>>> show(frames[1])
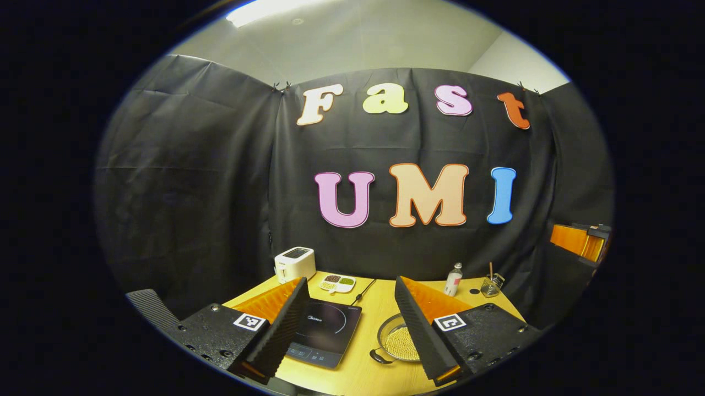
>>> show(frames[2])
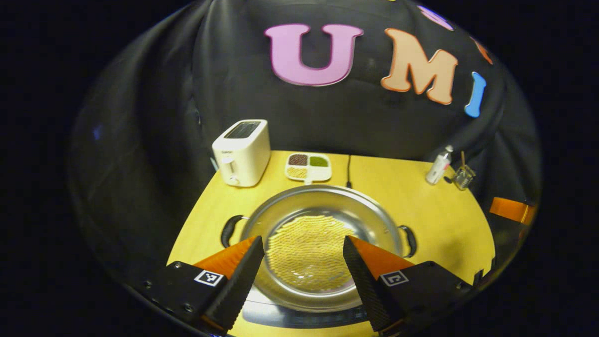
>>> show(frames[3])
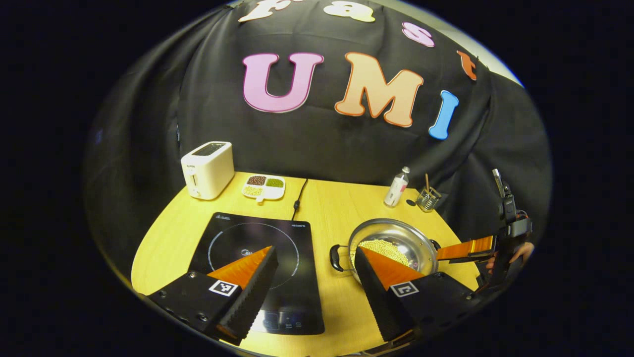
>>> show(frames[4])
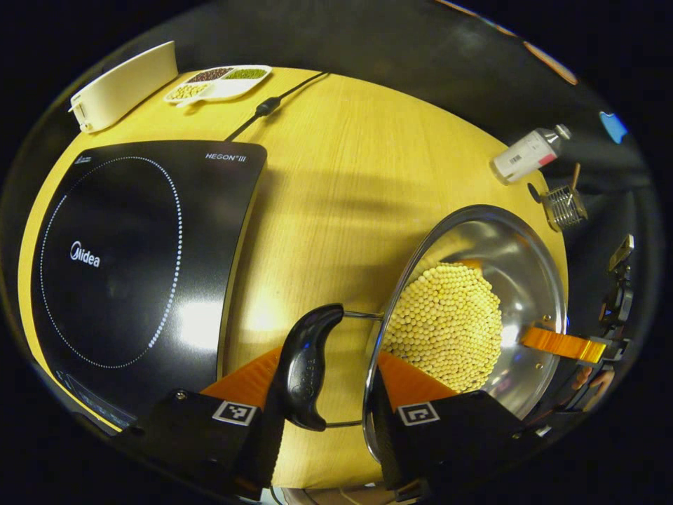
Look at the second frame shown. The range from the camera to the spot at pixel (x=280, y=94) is 490 mm.
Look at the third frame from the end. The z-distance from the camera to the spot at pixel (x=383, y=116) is 480 mm.
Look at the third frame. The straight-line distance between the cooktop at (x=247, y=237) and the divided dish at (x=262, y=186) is 290 mm.
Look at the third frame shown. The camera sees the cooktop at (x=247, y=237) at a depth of 310 mm.
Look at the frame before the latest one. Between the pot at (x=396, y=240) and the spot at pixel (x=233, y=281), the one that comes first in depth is the spot at pixel (x=233, y=281).
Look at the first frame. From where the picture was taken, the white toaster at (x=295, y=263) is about 672 mm away.
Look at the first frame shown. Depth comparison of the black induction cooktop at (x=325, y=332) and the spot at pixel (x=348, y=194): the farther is the spot at pixel (x=348, y=194).
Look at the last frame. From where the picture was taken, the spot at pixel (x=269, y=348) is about 157 mm away.
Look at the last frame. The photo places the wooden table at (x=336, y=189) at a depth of 207 mm.
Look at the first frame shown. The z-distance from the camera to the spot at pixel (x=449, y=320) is 62 mm.
